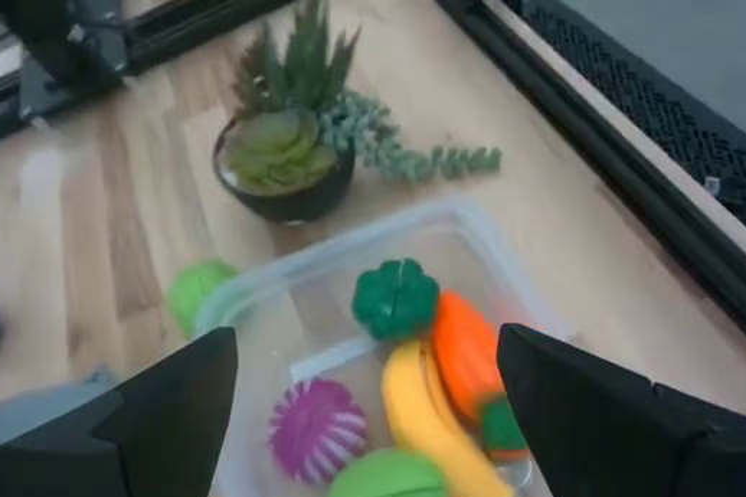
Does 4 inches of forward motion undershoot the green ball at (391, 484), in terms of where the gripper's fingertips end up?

No.

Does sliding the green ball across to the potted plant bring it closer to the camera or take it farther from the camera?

Farther.

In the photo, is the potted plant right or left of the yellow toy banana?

Left.

